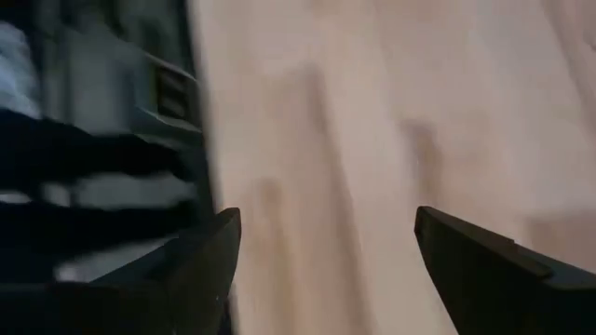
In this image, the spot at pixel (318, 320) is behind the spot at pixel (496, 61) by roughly 0.026 metres.
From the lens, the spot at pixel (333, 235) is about 0.188 metres away.
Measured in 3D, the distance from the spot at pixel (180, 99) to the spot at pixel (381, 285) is 0.179 metres.
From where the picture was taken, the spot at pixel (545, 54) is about 0.155 metres away.
